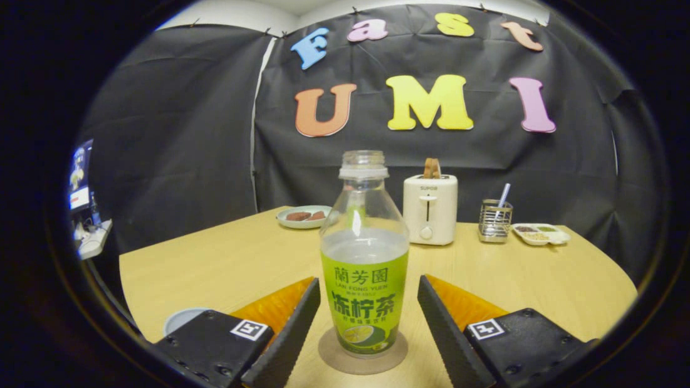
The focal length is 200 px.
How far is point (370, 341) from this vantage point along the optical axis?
0.12 meters

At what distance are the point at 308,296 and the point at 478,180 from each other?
68.5 centimetres

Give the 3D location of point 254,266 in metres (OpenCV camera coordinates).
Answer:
(-0.185, 0.160, 0.346)

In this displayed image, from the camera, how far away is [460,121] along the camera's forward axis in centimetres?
59.2

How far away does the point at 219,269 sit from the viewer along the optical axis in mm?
325

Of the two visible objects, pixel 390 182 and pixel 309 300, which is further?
pixel 390 182

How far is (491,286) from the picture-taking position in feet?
0.73

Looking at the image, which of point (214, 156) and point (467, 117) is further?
point (214, 156)

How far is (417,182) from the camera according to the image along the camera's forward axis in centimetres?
42.8

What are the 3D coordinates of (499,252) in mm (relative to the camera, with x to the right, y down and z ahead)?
(327, 146, 322)

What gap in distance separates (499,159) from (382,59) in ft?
2.24

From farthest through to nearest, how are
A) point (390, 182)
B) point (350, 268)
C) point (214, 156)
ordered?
point (214, 156) → point (390, 182) → point (350, 268)

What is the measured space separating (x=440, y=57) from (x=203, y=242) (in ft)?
3.71

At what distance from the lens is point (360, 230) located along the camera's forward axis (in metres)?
0.13

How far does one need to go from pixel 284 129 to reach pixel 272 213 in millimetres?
491

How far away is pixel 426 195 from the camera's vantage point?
0.42 meters

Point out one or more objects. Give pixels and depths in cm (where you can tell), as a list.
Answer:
- light wooden tabletop (528, 283): 19.1 cm
- cup (182, 319)
- round brown coaster (364, 365)

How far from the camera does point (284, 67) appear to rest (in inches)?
37.99
